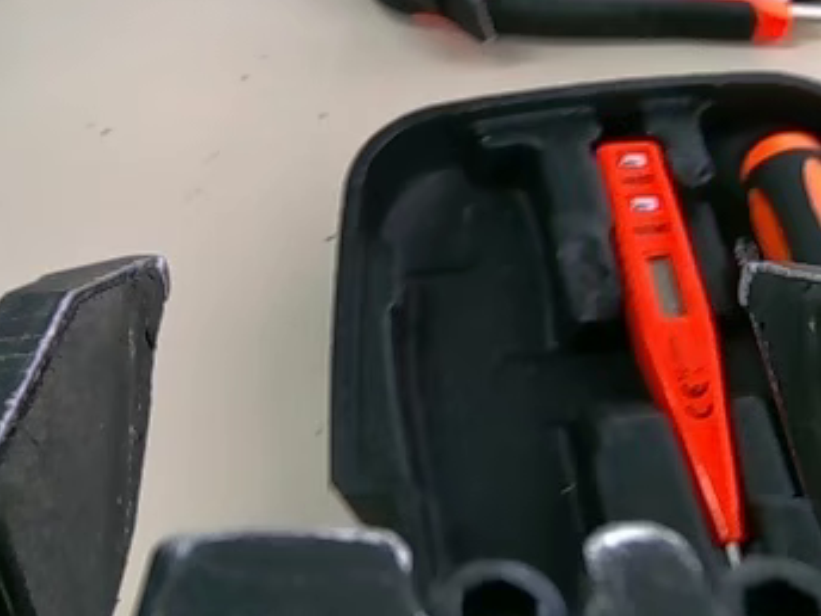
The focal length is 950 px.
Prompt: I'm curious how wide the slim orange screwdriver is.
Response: 19 mm.

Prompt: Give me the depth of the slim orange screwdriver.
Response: 218 mm.

